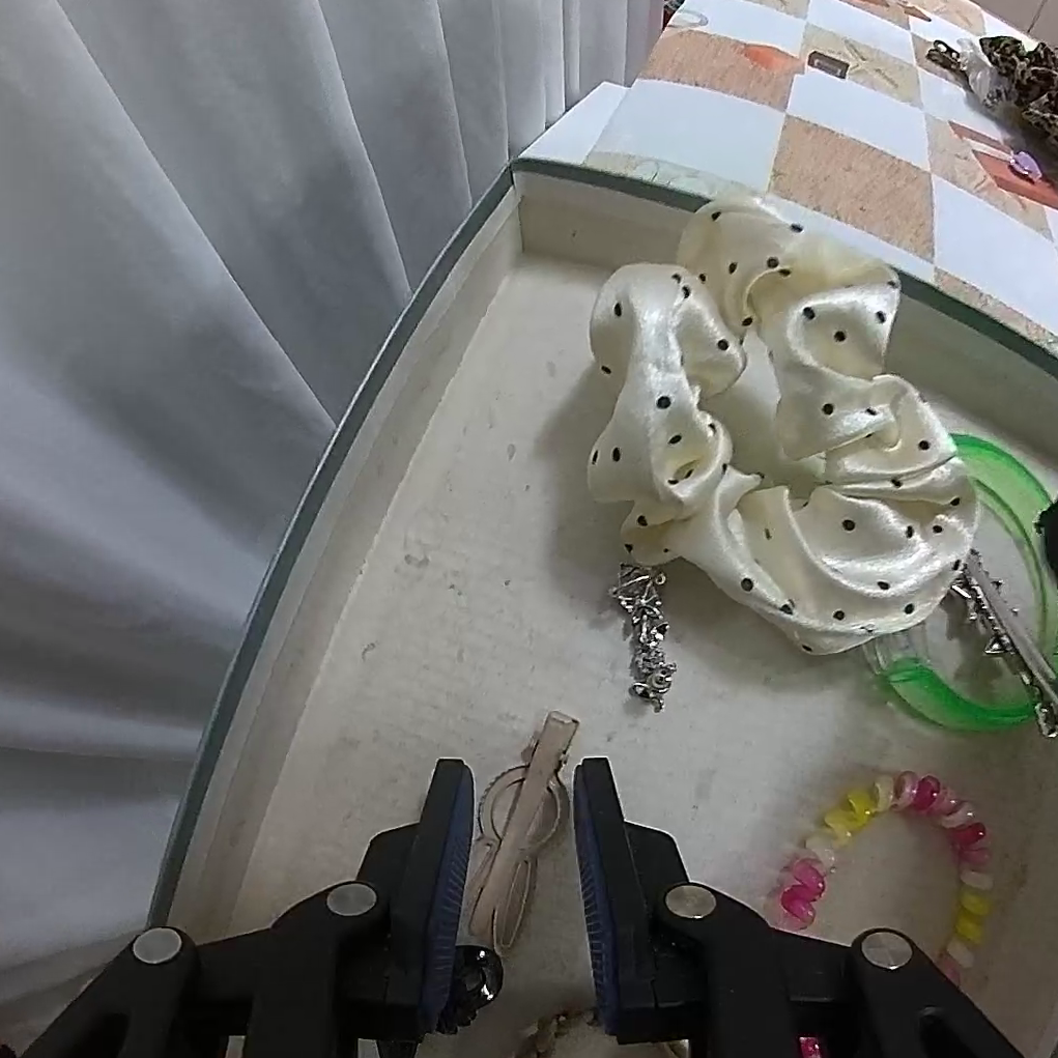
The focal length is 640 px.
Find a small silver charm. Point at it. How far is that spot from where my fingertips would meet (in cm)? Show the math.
Where the fingertips would meet: at (522, 781), depth ~ 13.1 cm
Small silver charm: at (635, 592), depth ~ 14.5 cm
Ahead = object depth - fingertip depth = 14.5 - 13.1 = 1.4 cm
Right of the fingertips ~ 2.6 cm
Down from the fingertips ~ -4.0 cm
Total distance = sqrt(ahead**2 + right**2 + down**2) = sqrt(1.4**2 + 2.6**2 + (-4.0)**2) = 5.0 cm
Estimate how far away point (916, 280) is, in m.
0.128
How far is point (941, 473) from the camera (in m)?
0.110
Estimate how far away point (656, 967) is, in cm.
6.9
